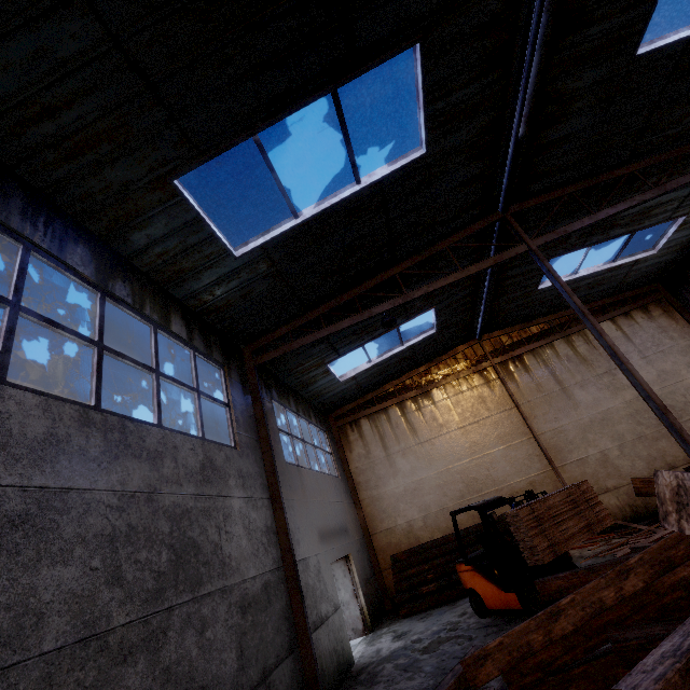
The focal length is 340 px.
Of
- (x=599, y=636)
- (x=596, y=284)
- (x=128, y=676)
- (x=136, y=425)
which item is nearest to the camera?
(x=128, y=676)

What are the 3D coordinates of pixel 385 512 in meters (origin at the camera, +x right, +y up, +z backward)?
(1.69, -7.01, -14.42)

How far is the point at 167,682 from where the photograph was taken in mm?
3777

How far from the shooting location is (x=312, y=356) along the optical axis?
11.6 metres

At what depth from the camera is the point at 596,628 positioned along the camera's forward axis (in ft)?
12.6

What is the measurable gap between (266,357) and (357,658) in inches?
318

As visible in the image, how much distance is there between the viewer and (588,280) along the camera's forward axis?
544 inches

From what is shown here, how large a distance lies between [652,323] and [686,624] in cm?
1664

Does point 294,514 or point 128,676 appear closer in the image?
point 128,676

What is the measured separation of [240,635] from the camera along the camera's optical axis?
5.14m

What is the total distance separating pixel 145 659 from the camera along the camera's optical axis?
3.64 metres

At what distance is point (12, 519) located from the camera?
3029 millimetres

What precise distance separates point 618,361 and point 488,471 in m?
8.45

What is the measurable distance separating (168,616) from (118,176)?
5.95m

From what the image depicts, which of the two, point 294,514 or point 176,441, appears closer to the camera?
point 176,441

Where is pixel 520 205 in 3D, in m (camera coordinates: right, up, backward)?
(4.71, 3.75, -9.27)

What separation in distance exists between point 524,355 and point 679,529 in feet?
51.9

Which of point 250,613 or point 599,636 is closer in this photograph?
point 599,636

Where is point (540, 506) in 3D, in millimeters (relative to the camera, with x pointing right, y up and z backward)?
(4019, -3310, -7086)

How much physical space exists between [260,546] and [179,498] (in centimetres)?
235

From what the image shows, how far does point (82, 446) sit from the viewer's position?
155 inches

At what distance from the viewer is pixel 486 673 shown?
11.4 feet

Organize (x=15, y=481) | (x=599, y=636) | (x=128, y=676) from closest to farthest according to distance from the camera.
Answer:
(x=15, y=481) < (x=128, y=676) < (x=599, y=636)
